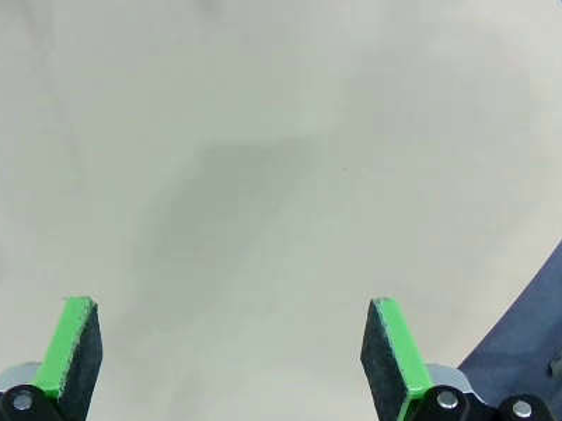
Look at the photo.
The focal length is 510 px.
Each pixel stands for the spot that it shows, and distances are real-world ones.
**Question:** Point <373, 116> is how far from point <171, 223>? No need to be exact. Reply in plain English.
**Answer:** Measured point to point, point <171, 223> and point <373, 116> are 13 centimeters apart.

**Question:** What's the camera depth reading for point <561, 13>? No need to be exact. Reply in plain English.
**Answer:** Point <561, 13> has a depth from the camera of 31 centimeters.

**Question:** Is point <373, 116> nearer the camera than point <488, 374>, or is it the reverse? Reply in plain English.
**Answer:** Comparing how far point <373, 116> and point <488, 374> are from the camera, the nearer is point <373, 116>.

**Question:** Is distance camera to point <401, 13> smaller than 70 centimeters?
**Answer:** Yes

**Question:** Please determine how far apart point <145, 280> and point <561, 13> are. No need to be exact. Reply in plain English.
**Answer:** A string stretched from point <145, 280> to point <561, 13> would measure 34 centimeters.

**Question:** Find the distance between point <145, 280> and the camera. No need to be exact. Reply in plain English.
**Answer:** The estimated depth of point <145, 280> from the camera is 28 centimeters.

**Question:** Need depth of point <171, 223> from the camera. No need to be exact. Reply in plain English.
**Answer:** Point <171, 223> lies at roughly 28 centimeters from the camera.

